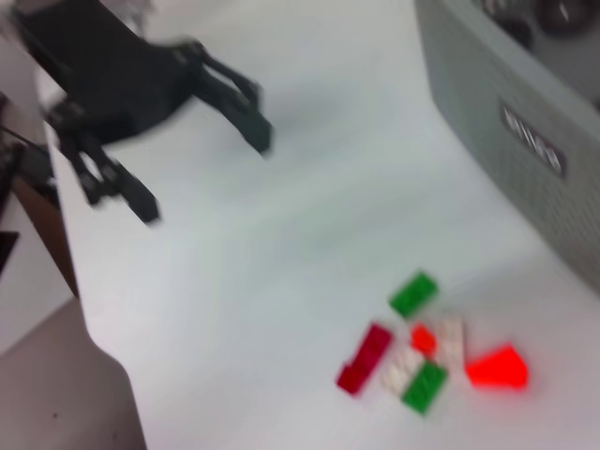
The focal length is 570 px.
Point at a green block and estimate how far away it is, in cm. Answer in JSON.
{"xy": [419, 394], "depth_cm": 34.3}
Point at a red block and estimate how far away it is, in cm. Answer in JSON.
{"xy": [502, 369], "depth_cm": 32.9}
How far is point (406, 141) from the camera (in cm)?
44.7
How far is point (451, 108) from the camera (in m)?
0.400
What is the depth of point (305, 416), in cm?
36.4
